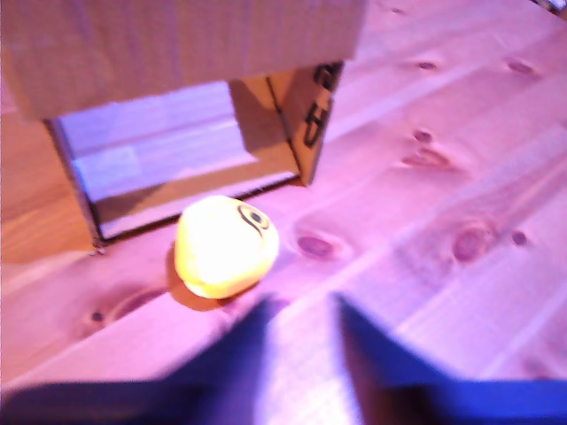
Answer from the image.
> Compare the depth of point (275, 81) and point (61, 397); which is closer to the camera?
point (61, 397)
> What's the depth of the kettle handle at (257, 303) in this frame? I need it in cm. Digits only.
no kettle handle in this image
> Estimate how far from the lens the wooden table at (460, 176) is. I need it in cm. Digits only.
31.9
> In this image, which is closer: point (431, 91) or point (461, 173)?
point (461, 173)
